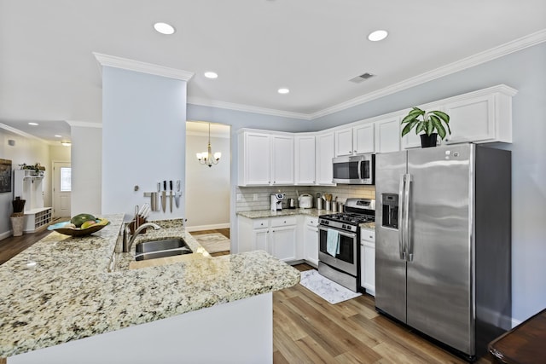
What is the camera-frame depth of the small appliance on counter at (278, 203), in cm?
459.0
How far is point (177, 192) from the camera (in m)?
3.162
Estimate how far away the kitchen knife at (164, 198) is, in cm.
308.2
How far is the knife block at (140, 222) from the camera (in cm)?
262.1
